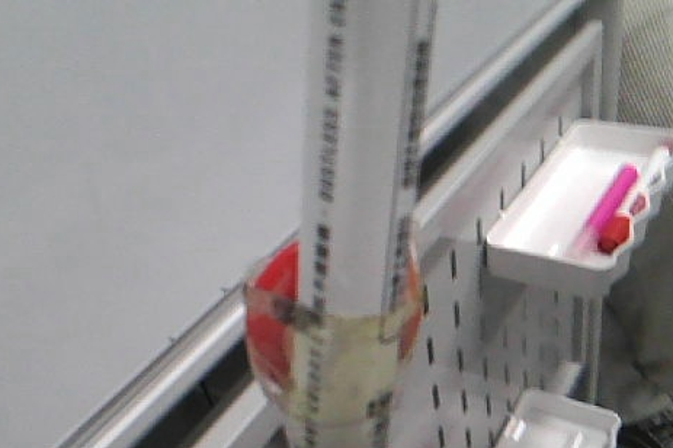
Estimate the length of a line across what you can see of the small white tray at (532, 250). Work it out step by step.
Real span ≈ 8.8 cm
Edge pixels: (533, 176), (643, 233)
Span in pixels = √((643 - 533)² + (233 - 176)²) = 124 px
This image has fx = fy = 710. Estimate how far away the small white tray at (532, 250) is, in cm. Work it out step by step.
Depth = focal length · real span / span in pixels = 710 · 8.8 / 124 = 50.4 cm
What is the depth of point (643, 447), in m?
1.072
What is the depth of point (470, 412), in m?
0.534
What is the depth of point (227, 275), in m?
0.261
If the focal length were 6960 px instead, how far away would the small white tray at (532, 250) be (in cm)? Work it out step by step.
Depth = focal length · real span / span in pixels = 6960 · 8.8 / 124 = 493.9 cm
